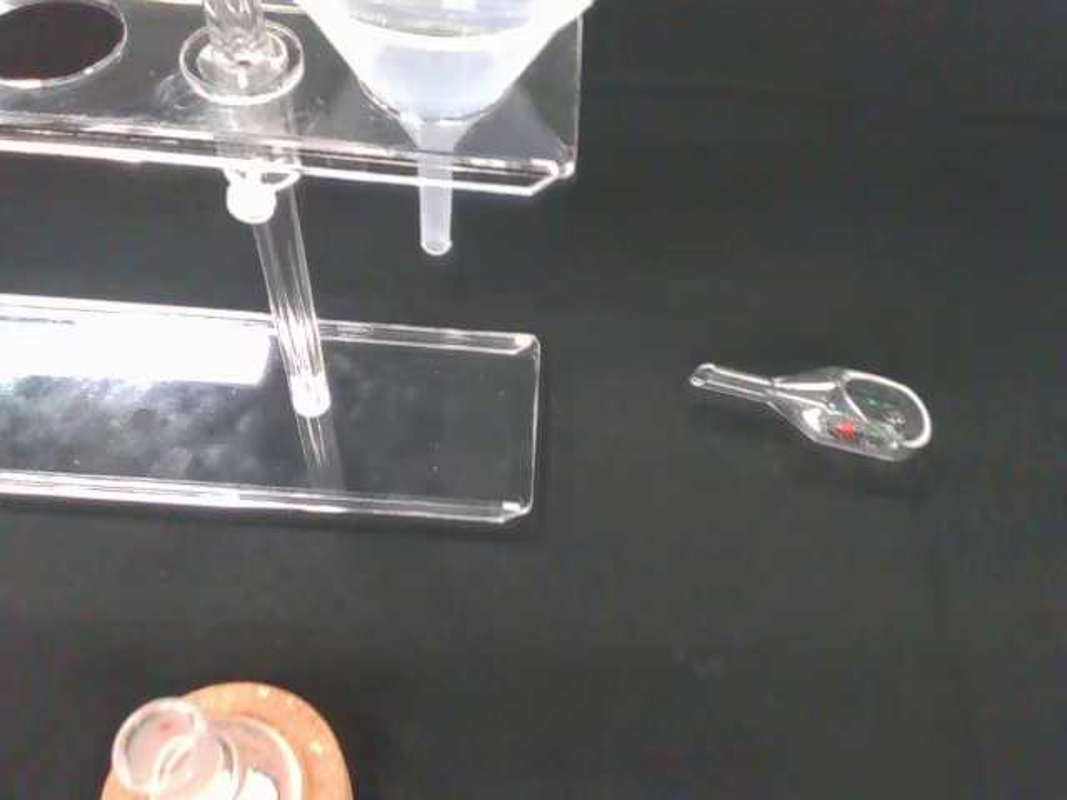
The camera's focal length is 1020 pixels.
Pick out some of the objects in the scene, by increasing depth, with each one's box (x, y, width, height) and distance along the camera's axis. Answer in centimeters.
clear glass tube: [203, 0, 70, 90]; 29.5 cm
clear glass tube: [252, 185, 80, 232]; 35.6 cm
clear acrylic rack: [0, 0, 589, 523]; 45.1 cm

